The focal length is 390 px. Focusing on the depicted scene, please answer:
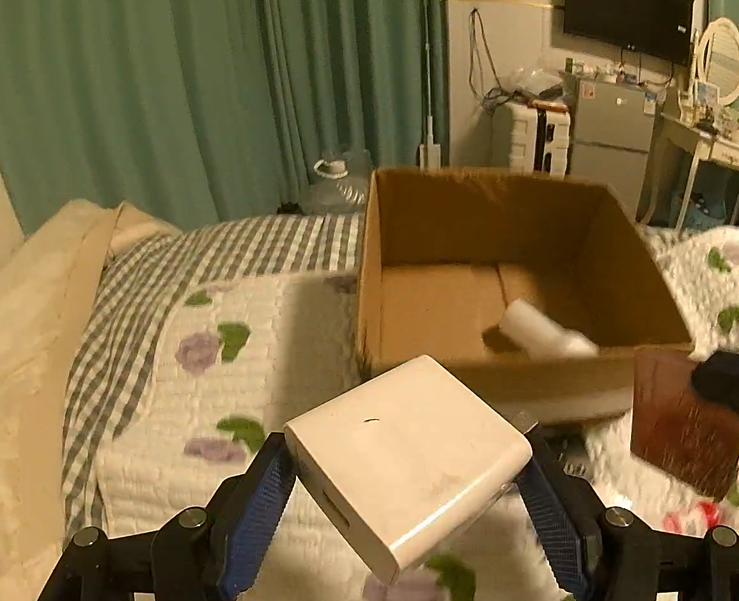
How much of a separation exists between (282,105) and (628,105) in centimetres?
166.5

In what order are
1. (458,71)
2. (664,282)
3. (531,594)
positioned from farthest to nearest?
1. (458,71)
2. (664,282)
3. (531,594)

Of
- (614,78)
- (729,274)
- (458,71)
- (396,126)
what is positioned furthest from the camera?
(396,126)

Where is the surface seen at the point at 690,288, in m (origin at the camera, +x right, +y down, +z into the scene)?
(0.357, -0.023, 0.335)

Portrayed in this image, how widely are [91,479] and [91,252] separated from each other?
1.218 feet

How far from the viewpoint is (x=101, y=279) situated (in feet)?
1.526

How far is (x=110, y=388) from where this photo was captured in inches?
11.92

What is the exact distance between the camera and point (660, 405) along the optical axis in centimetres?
13.8

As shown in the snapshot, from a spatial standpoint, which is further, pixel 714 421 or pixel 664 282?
pixel 664 282

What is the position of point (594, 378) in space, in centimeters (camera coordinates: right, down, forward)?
(13.3, 4.4, 20.3)

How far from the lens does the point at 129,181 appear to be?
992 mm

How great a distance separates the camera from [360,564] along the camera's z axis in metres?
0.196

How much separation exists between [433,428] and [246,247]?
1.332ft

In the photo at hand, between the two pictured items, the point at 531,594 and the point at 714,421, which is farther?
the point at 531,594

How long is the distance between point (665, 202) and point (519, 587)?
227.3 cm

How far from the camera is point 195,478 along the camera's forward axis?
0.710ft

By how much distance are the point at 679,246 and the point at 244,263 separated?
1.733 feet

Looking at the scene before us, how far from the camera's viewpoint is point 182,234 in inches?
21.66

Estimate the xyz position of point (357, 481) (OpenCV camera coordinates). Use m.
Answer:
(-0.004, 0.042, 0.085)

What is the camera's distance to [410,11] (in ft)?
5.138

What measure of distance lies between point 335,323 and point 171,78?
4.055 ft

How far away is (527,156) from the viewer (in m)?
1.485

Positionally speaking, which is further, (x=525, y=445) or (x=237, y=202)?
(x=237, y=202)
